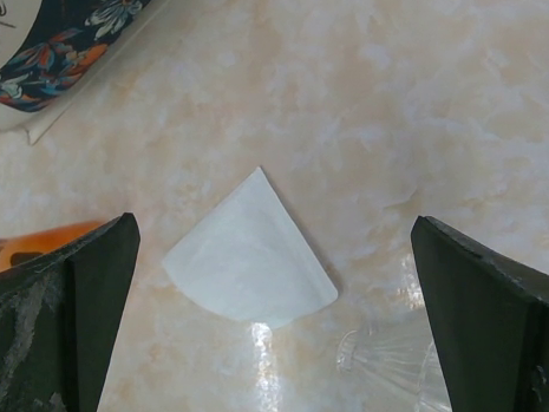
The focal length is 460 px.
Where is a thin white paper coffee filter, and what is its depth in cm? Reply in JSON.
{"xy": [246, 265], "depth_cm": 35.5}
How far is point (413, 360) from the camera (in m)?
0.293
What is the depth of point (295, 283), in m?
0.334
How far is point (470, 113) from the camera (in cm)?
29.6
